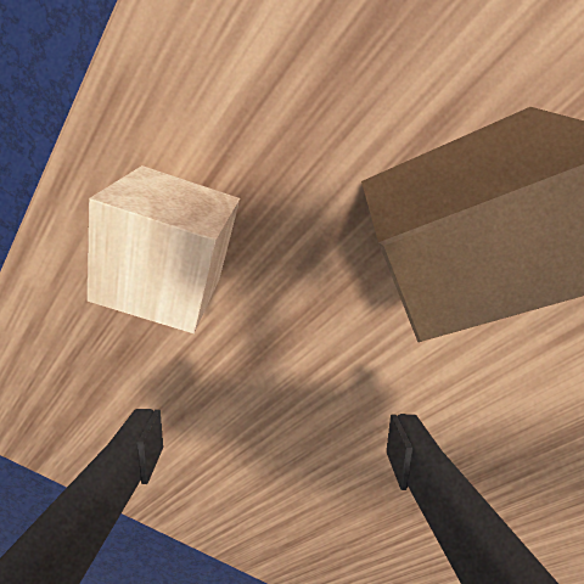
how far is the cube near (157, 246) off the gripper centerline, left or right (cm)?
4.5 centimeters left.
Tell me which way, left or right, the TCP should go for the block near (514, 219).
Right.
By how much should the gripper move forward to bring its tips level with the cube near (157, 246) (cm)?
0.9 centimeters.
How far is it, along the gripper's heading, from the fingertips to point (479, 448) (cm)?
8.2 centimeters.
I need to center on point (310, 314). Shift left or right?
Right.
